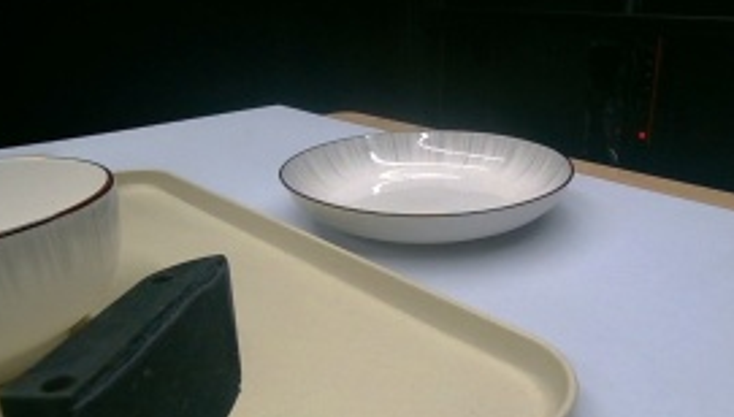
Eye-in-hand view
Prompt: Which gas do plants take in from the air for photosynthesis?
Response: Carbon dioxide

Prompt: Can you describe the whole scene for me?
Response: A white table stands against a very dark background, with a cream tray on it and a dark gripper finger in the foreground. A deep white bowl is partly visible at the left, and a shallow white dish with a dark rim sits on the table beyond the tray. A small red light glows in the background.

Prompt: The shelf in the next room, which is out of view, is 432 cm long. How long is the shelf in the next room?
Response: The shelf in the next room is 432 cm long.

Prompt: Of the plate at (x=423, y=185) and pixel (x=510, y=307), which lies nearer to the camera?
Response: pixel (x=510, y=307)

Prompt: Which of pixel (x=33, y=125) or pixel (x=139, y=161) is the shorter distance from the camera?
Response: pixel (x=139, y=161)

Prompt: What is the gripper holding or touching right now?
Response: The gripper doesn't appear to be holding anything, though its dark finger is close to the bowl at the left edge.

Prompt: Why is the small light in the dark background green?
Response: The small light in the background is red, not green.

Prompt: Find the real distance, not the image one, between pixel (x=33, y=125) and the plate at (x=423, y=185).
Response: 59.9 cm

